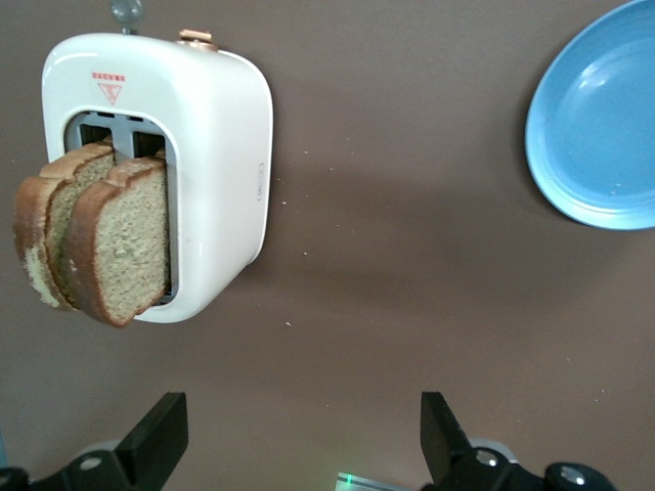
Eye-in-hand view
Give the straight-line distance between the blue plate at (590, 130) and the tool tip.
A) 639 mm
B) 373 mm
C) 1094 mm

B) 373 mm

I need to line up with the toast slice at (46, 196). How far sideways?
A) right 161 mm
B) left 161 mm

B) left 161 mm

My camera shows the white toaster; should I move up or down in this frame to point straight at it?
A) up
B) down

A) up

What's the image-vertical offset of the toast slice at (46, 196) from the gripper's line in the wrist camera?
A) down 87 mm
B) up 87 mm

B) up 87 mm

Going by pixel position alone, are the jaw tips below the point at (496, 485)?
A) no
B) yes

A) no

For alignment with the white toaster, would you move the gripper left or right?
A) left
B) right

A) left

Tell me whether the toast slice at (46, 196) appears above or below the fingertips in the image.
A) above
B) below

A) above

